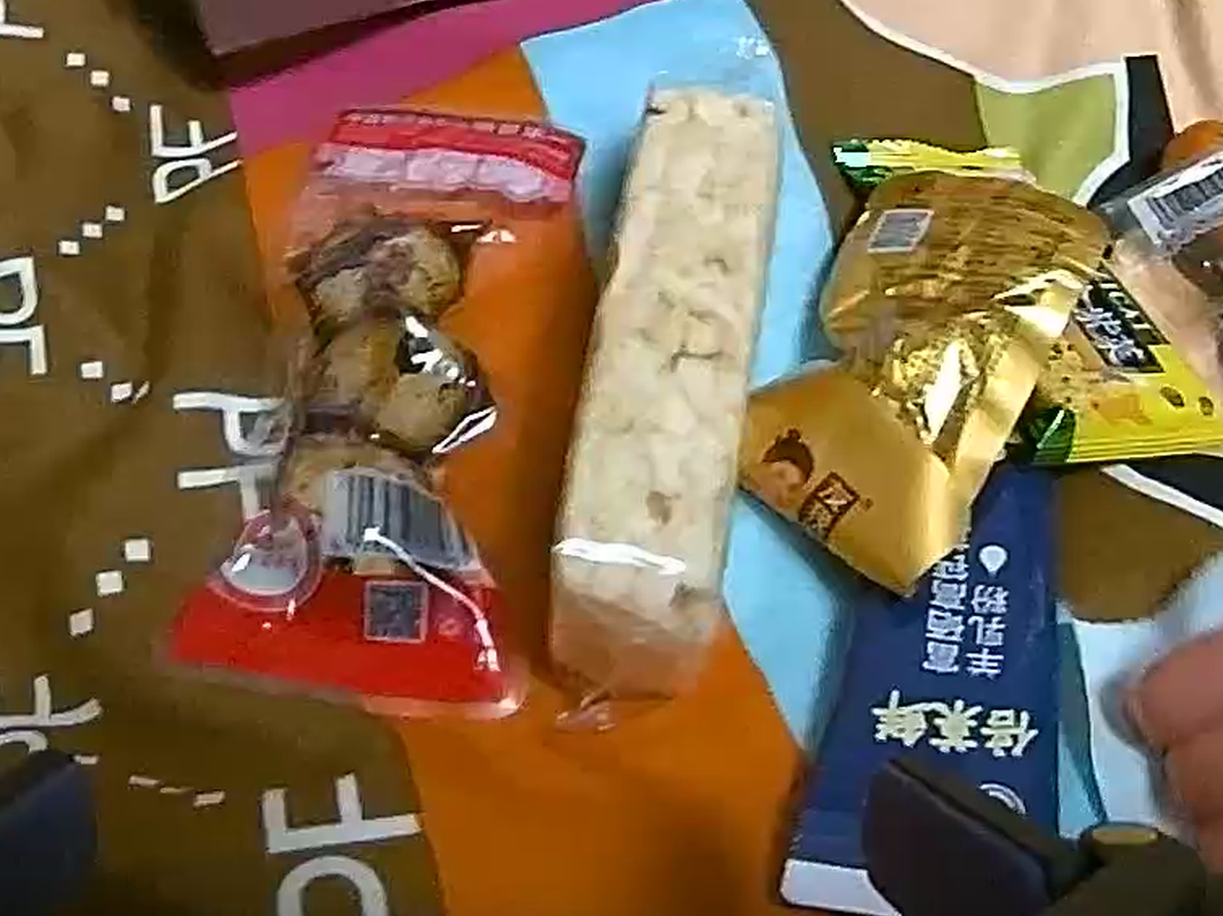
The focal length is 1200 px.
Determine whether the pale nougat bar is wider than 6 cm.
Answer:
No
Quick one: the blue stick pack or the gold foil pouch seen at (x=961, y=273), which is farther out from the camera?
Answer:
The gold foil pouch
